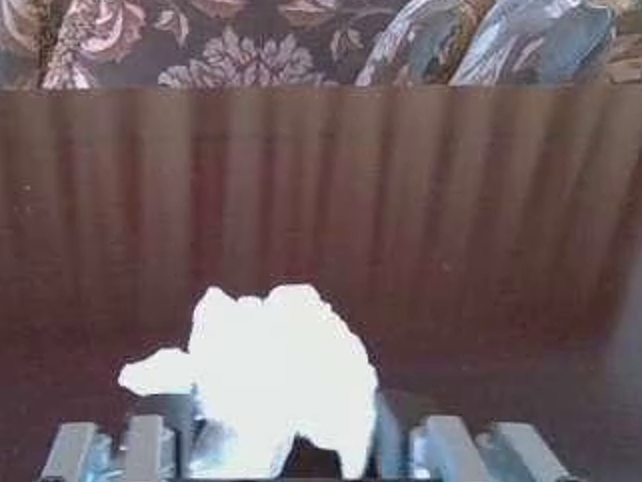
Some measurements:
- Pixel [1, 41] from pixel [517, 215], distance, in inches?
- 46.0 inches
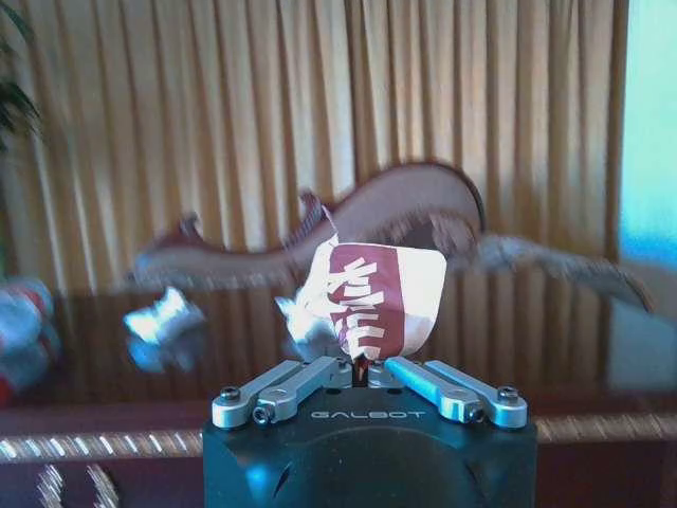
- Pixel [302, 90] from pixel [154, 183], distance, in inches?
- 40.5 inches
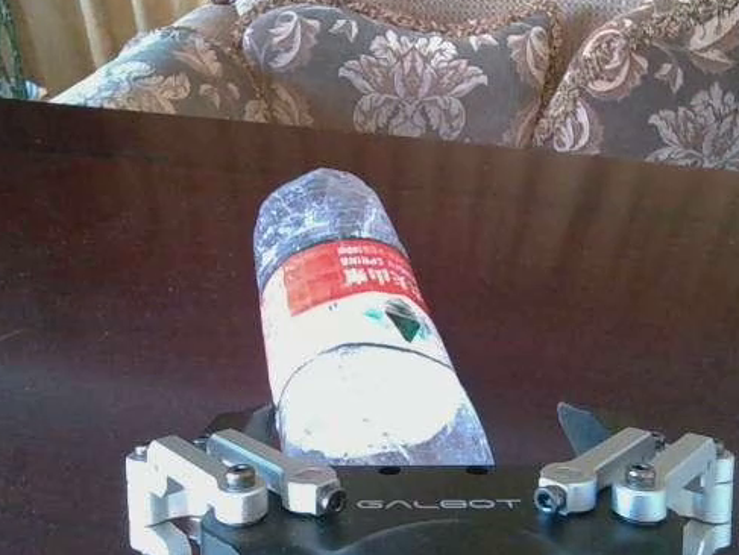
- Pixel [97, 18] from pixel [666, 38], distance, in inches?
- 75.0 inches
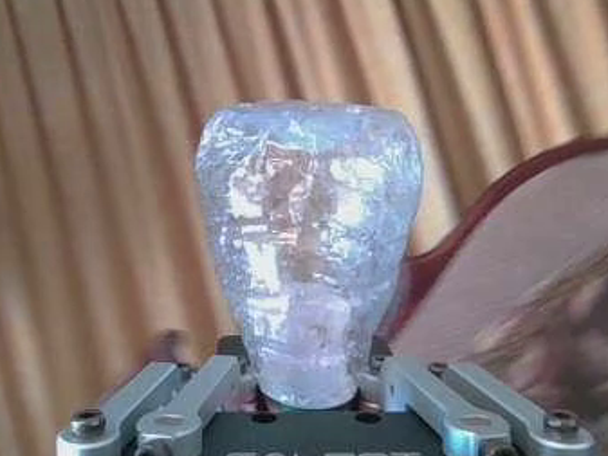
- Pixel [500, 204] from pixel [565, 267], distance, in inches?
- 10.2 inches
